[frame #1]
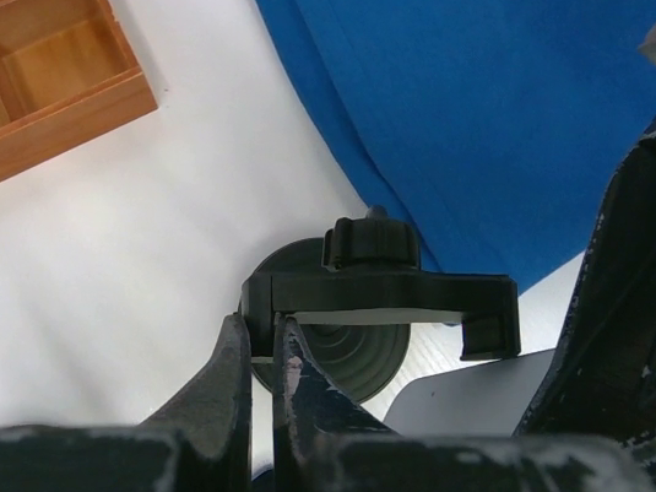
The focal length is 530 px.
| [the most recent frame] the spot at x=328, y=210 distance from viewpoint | 370mm |
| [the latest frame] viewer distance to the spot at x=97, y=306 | 339mm |
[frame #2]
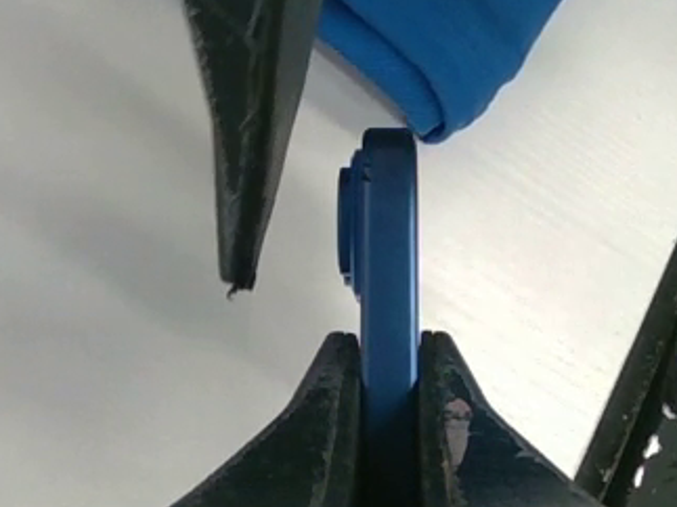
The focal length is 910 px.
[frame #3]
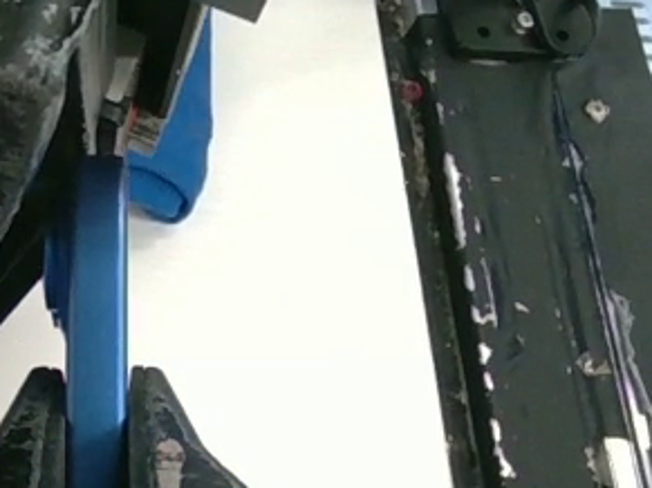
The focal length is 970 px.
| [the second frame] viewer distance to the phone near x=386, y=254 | 119mm |
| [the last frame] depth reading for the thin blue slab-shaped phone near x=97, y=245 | 119mm |
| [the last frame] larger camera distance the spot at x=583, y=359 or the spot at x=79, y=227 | The spot at x=583, y=359 |
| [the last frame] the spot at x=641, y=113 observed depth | 508mm |
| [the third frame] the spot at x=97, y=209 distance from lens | 120mm |
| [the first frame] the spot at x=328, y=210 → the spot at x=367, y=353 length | 101mm |
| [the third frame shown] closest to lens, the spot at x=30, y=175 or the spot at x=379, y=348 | The spot at x=30, y=175 |
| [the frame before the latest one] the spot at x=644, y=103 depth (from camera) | 360mm |
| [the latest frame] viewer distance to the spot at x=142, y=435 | 110mm |
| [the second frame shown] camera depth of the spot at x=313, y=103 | 336mm |
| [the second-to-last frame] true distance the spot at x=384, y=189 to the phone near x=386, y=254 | 9mm |
